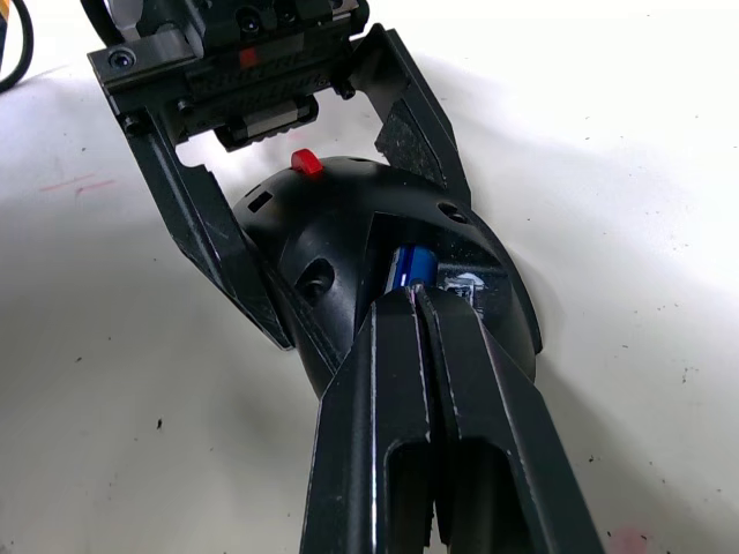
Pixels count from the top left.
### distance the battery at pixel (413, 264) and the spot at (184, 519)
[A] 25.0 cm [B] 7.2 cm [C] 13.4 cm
[B] 7.2 cm

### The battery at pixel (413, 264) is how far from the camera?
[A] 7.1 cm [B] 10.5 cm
[B] 10.5 cm

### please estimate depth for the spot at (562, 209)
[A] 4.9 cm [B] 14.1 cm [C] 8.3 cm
[B] 14.1 cm

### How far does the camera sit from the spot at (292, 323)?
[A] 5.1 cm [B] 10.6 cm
[B] 10.6 cm

